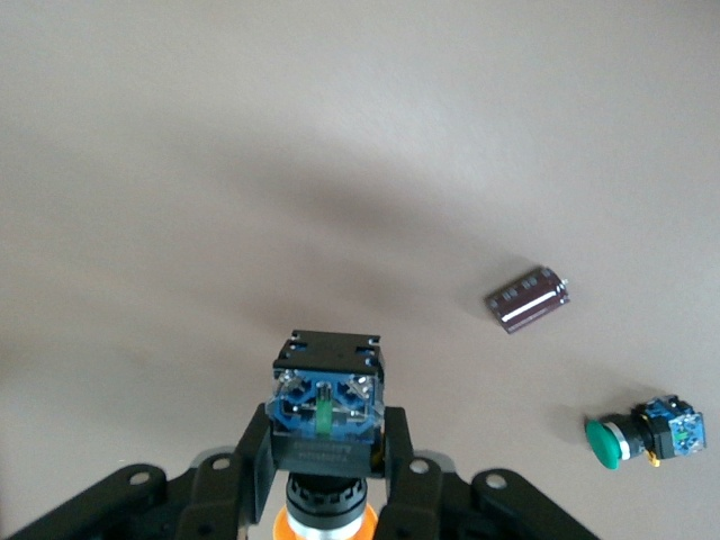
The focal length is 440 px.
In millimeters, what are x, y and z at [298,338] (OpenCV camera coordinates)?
(-24, 25, 166)

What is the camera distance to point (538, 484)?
0.382m

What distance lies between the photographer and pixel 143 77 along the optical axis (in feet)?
1.004

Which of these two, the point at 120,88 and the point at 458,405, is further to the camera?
the point at 458,405

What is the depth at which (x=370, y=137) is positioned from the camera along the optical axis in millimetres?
311

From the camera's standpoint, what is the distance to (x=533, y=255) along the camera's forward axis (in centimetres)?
32.9

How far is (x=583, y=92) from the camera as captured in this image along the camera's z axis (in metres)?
0.298

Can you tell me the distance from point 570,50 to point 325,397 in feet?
0.945

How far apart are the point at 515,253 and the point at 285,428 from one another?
24.3cm

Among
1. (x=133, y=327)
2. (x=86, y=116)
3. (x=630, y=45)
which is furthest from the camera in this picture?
(x=133, y=327)

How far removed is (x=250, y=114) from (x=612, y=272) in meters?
0.294

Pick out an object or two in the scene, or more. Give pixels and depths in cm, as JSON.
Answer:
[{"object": "dark cylinder", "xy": [528, 299], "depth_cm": 31.3}, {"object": "green-capped button", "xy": [613, 444], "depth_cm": 33.9}]

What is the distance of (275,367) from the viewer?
145 mm

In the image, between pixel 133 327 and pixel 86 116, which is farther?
pixel 133 327

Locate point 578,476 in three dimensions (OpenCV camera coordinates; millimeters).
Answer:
(190, 180, 379)

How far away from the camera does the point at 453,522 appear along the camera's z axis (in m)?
0.105

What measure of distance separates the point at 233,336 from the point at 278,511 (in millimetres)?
175

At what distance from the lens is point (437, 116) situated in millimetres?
306
